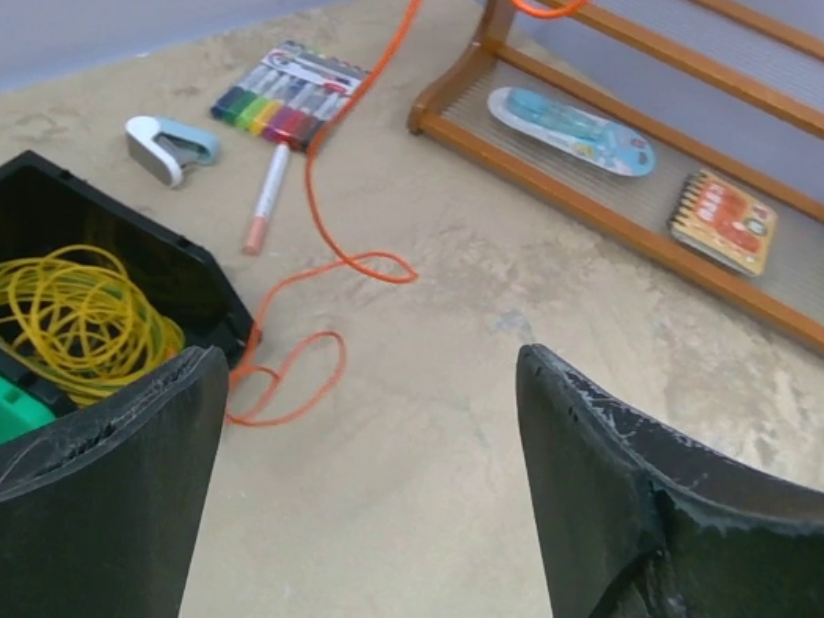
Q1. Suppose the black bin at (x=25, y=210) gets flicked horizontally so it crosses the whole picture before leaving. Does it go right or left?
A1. right

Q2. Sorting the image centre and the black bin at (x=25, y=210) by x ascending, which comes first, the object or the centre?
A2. the object

